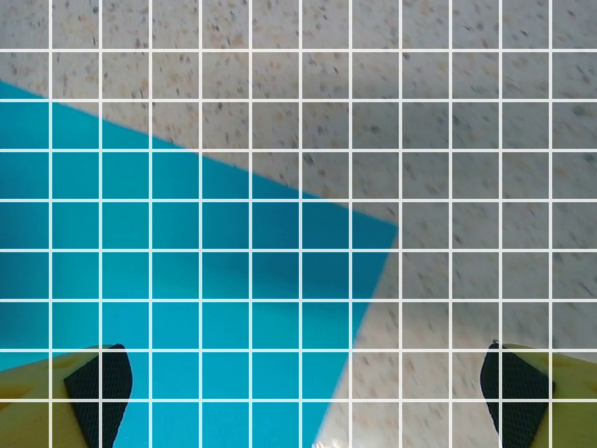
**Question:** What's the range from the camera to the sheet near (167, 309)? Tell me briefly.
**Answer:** Close to 15.3 cm.

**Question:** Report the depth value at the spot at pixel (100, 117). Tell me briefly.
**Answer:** About 16.2 cm from the camera.

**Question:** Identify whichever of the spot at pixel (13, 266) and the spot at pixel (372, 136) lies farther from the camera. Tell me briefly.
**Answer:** The spot at pixel (13, 266).

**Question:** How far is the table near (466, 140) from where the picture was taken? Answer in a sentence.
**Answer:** The depth is 13.8 cm.

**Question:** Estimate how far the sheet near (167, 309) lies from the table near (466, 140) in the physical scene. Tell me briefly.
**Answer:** About 13.7 cm apart.

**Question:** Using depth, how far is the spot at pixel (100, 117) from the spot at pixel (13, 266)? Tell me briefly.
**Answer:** Best guess: 7.9 cm.

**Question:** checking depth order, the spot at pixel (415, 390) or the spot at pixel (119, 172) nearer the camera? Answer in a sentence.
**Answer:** It looks like the spot at pixel (415, 390) is nearer.

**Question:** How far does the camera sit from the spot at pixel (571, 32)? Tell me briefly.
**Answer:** Maybe 13.4 cm.

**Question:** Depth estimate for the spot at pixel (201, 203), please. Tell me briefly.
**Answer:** Close to 15.3 cm.

